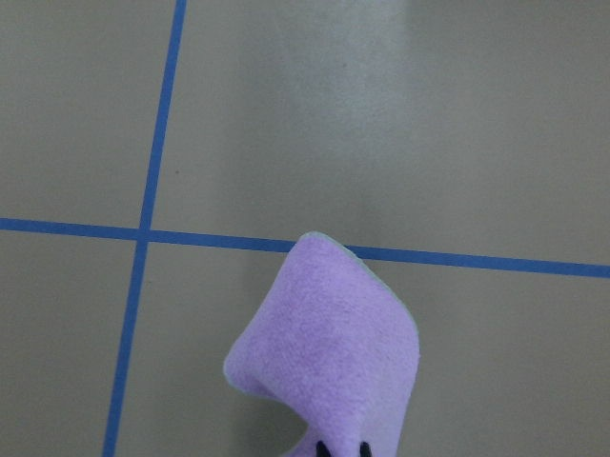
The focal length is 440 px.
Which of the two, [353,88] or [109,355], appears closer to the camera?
[109,355]

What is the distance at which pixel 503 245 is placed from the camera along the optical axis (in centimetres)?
36.2

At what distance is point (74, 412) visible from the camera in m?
0.351

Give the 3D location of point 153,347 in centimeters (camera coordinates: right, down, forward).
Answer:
(-12.3, 9.8, 35.6)

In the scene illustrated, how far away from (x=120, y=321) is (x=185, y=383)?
0.074 m

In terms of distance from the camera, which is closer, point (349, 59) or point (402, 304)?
point (402, 304)

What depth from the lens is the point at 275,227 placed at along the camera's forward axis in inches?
14.57

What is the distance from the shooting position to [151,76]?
395 mm

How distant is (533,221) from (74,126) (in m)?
0.402

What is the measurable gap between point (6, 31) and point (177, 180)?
0.726ft

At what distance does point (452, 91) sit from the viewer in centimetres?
38.3

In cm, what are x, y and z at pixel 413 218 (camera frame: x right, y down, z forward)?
(8.9, -0.7, 36.8)

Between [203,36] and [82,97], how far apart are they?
0.398 ft

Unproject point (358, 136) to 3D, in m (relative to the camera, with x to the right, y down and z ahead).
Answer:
(0.045, -0.078, 0.380)

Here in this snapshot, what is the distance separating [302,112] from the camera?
1.263ft

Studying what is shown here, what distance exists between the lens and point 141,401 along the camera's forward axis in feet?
1.146

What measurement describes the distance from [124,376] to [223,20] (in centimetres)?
32.0

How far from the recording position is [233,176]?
37.8 cm

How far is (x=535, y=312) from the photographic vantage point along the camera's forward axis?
352mm

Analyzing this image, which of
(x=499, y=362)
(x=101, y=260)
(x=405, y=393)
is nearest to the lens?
(x=405, y=393)

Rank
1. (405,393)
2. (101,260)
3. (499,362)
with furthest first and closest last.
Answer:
(101,260), (499,362), (405,393)

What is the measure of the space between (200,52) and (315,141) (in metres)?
0.134

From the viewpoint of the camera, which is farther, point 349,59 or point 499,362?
point 349,59
